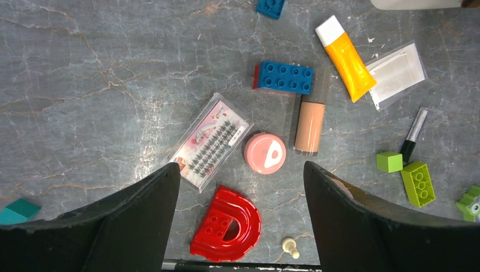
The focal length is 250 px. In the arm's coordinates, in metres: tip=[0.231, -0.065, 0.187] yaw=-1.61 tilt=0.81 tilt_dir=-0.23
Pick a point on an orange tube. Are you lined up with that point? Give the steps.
Orange tube: at (359, 81)
Where the gripper would land, going straight down: (214, 139)
Error right in the image ≈ 0.201 m
Error up in the image ≈ 0.077 m
Image right, in the arm's axes = (cos(yaw), sin(yaw)) = (cos(-1.61), sin(-1.61)) = (-0.039, -0.999)
Image up, in the arm's axes = (-sin(yaw), cos(yaw)) = (0.999, -0.039)
Move = error right × image right + error up × image up = 0.201 × (-0.039, -0.999) + 0.077 × (0.999, -0.039) = (0.069, -0.204) m
New position = tip + move = (0.231, -0.065) + (0.069, -0.204) = (0.300, -0.269) m
Distance to move = √(0.069² + (-0.204)²) = 0.215 m
Lined up (within 0.02 m)? 0.215 ≥ 0.02, so no
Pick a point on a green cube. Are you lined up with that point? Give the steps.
Green cube: at (389, 161)
Where the gripper would land, going straight down: (214, 139)
Error right in the image ≈ 0.252 m
Error up in the image ≈ -0.037 m
Image right, in the arm's axes = (cos(yaw), sin(yaw)) = (cos(-1.61), sin(-1.61)) = (-0.039, -0.999)
Image up, in the arm's axes = (-sin(yaw), cos(yaw)) = (0.999, -0.039)
Move = error right × image right + error up × image up = 0.252 × (-0.039, -0.999) + (-0.037) × (0.999, -0.039) = (-0.047, -0.250) m
New position = tip + move = (0.231, -0.065) + (-0.047, -0.250) = (0.184, -0.315) m
Distance to move = √((-0.047)² + (-0.250)²) = 0.254 m
Lined up (within 0.02 m)? 0.254 ≥ 0.02, so no
